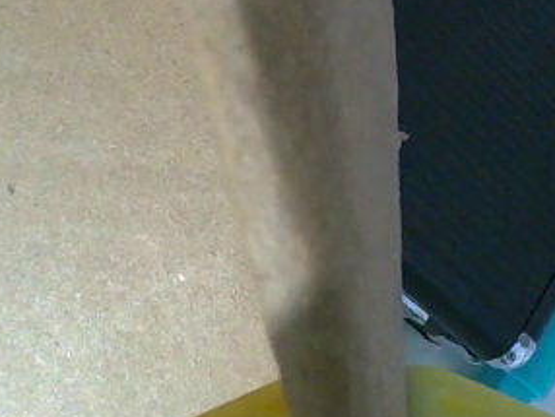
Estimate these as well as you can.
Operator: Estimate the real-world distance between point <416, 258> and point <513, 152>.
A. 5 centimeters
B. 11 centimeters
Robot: A
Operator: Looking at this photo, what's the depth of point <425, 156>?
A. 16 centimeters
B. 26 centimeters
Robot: B
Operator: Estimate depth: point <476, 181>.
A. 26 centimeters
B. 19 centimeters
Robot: A
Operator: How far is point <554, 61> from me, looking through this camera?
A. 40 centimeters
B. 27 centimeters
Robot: B
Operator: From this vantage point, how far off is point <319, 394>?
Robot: 6 centimeters
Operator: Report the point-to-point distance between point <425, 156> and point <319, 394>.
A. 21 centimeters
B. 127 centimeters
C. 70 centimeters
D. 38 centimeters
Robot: A
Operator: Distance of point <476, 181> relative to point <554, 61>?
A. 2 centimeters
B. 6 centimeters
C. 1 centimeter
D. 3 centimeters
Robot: B
